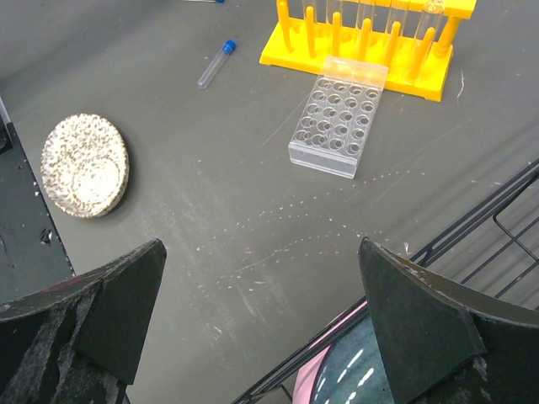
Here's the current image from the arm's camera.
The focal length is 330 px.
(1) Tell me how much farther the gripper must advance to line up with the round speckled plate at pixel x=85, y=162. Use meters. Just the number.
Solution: 0.238
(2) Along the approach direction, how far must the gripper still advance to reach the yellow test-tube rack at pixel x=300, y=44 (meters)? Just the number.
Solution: 0.363
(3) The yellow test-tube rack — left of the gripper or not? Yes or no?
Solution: No
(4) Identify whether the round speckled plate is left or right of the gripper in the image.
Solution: left
